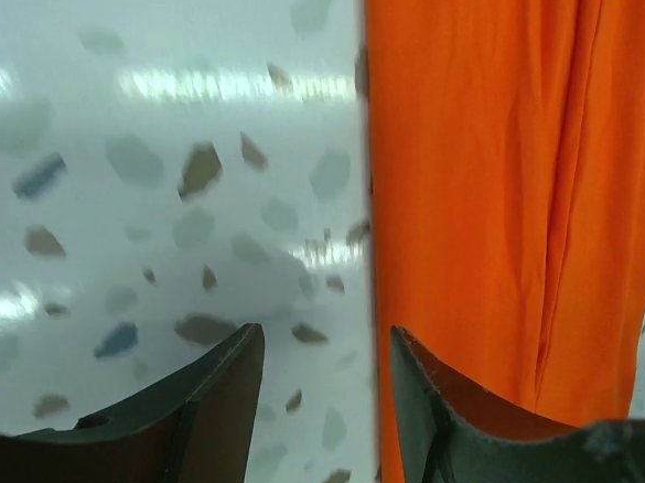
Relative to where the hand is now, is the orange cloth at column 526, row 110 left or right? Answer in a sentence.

Relative to my fingers, the orange cloth at column 526, row 110 is on my right.

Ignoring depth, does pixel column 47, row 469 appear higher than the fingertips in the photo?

No.

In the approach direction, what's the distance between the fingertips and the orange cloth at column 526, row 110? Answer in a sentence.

In the pointing direction, the distance still to close between the jaws and the orange cloth at column 526, row 110 is 11cm.

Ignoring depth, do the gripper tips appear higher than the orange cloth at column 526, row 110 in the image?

No.

